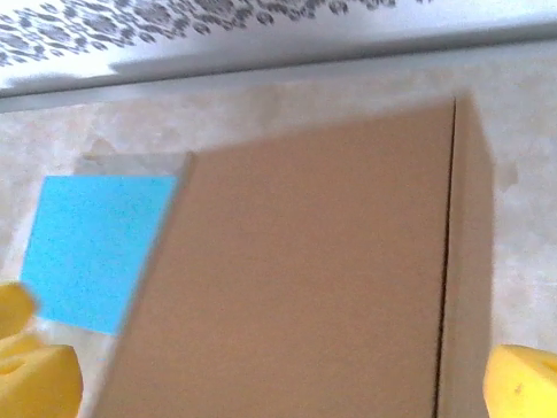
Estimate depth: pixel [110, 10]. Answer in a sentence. The distance from the camera to pixel [110, 10] comes out to 366 millimeters.
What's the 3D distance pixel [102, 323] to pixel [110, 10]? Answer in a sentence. The distance from pixel [102, 323] to pixel [110, 10] is 254 millimeters.
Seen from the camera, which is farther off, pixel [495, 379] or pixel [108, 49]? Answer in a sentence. Of pixel [495, 379] and pixel [108, 49], the one sitting further away is pixel [108, 49].
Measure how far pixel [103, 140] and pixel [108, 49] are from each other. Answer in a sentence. The distance from pixel [103, 140] to pixel [108, 49] is 88 millimeters.
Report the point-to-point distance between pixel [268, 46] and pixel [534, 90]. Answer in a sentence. Between pixel [268, 46] and pixel [534, 90], the distance is 206 millimeters.
